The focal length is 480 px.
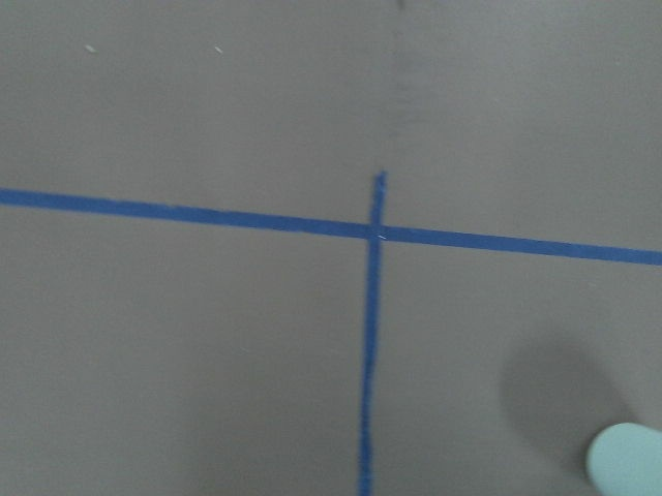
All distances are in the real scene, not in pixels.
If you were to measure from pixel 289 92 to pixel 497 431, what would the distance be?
272 millimetres

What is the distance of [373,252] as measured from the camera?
0.322 m

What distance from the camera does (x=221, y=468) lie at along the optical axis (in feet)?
1.047

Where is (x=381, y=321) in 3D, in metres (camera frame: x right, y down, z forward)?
(0.034, 0.049, 0.325)

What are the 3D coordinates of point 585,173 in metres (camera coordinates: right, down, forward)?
(0.177, -0.054, 0.334)

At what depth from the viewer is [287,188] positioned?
31.4cm

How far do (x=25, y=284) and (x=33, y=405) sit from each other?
7.8 cm

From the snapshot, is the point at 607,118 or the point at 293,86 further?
the point at 607,118

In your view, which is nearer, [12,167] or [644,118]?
[12,167]

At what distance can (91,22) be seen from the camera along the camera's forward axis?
11.72 inches

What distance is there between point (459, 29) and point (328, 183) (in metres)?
0.136

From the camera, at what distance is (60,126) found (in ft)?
0.984

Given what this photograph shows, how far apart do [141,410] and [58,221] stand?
0.435 feet

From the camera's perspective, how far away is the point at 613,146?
1.097 feet

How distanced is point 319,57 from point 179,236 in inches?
5.79

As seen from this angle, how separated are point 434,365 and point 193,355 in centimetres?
16.2

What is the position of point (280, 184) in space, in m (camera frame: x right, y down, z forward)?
(-0.033, -0.043, 0.314)

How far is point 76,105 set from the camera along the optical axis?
300mm

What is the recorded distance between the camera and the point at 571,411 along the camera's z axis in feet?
1.117

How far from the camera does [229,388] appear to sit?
31.7 centimetres
